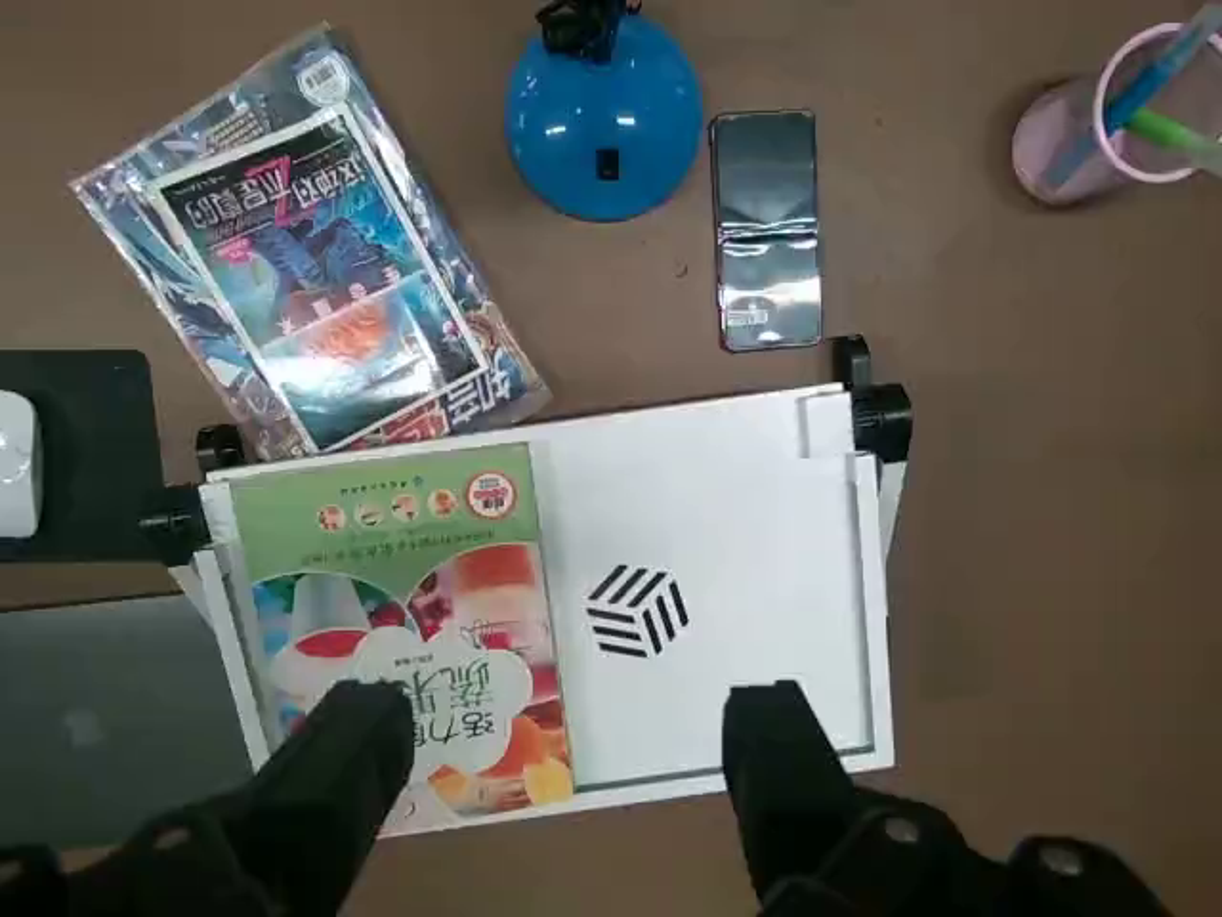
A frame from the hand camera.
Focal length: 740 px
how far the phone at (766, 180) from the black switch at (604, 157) approx. 12.1 cm
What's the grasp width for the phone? approx. 7.4 cm
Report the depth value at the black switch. approx. 49.6 cm
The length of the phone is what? approx. 16.6 cm
